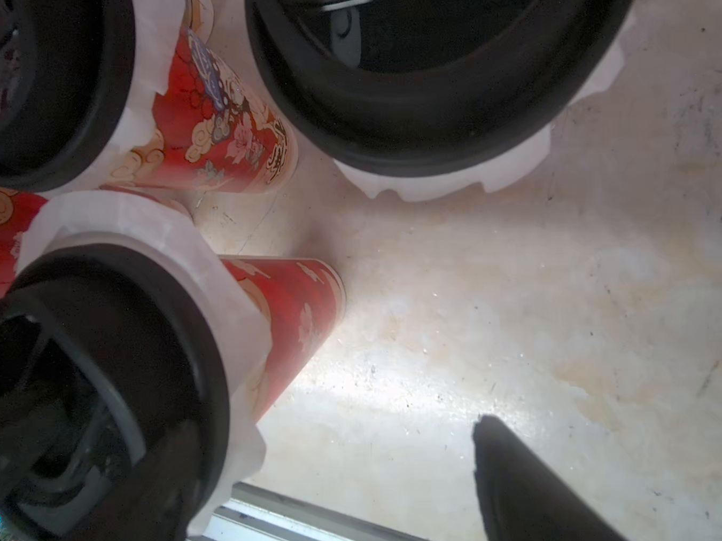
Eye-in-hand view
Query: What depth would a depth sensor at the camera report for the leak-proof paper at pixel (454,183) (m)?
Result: 0.094 m
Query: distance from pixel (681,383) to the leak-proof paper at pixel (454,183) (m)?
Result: 0.228 m
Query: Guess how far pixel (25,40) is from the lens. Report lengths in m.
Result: 0.088 m
